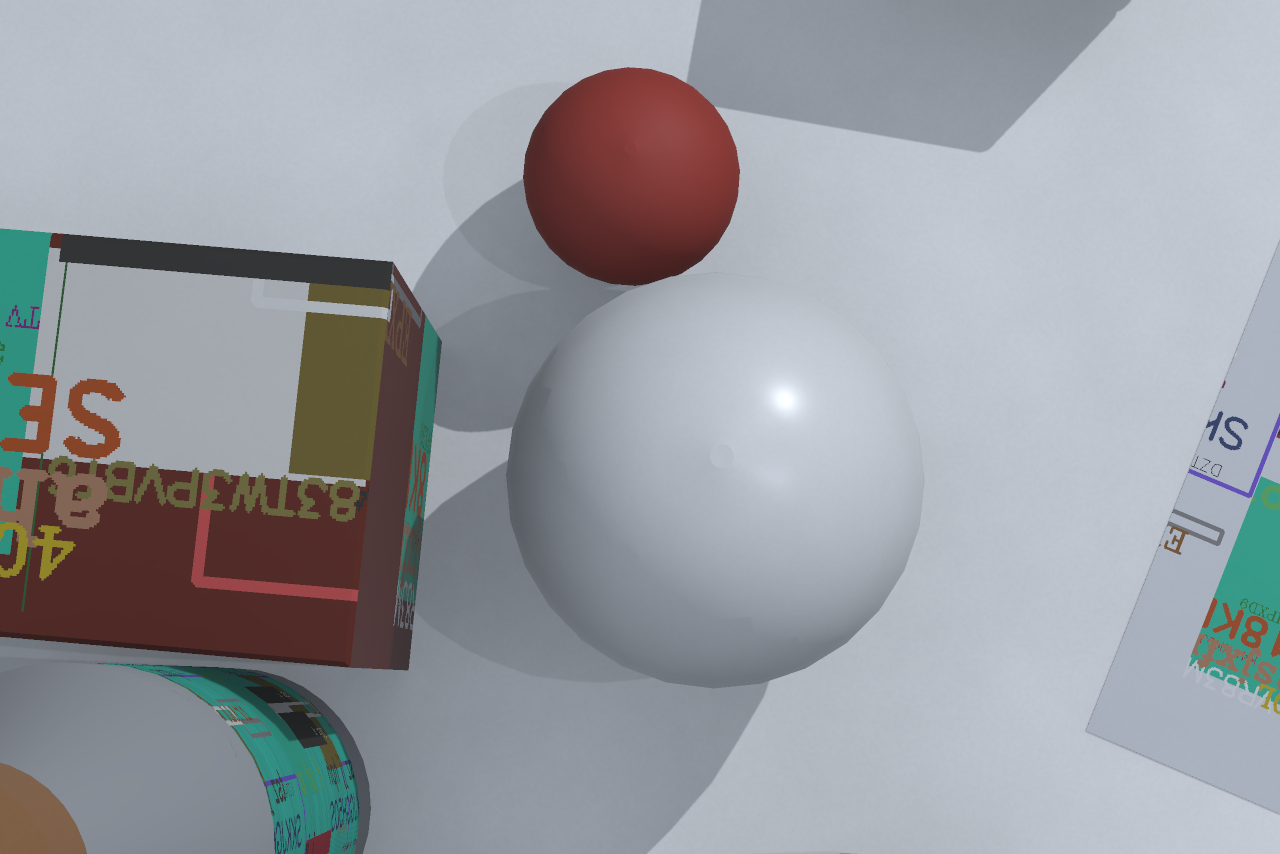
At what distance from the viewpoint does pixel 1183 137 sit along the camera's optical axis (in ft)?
1.26

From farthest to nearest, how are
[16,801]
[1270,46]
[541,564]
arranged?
[1270,46], [541,564], [16,801]

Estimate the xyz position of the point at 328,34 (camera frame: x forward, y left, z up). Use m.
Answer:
(0.387, 0.061, 0.077)

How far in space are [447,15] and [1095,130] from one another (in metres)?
0.13

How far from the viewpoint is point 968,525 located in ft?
1.23

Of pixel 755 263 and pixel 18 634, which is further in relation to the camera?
pixel 755 263

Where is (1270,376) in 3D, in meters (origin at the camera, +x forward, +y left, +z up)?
(0.377, -0.121, 0.010)

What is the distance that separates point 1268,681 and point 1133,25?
12.9 centimetres

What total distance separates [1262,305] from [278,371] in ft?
0.63

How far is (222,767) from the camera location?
0.848 ft

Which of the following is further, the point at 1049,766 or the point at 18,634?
the point at 1049,766

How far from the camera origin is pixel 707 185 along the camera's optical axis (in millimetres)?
349

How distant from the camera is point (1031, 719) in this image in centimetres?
37.0

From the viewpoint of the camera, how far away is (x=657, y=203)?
1.131ft

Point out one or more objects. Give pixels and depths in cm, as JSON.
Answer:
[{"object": "ball", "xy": [715, 480], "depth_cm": 30.4}]

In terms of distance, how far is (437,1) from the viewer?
15.28 inches

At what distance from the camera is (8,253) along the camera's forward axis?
306 mm

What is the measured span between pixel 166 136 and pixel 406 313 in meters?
0.09
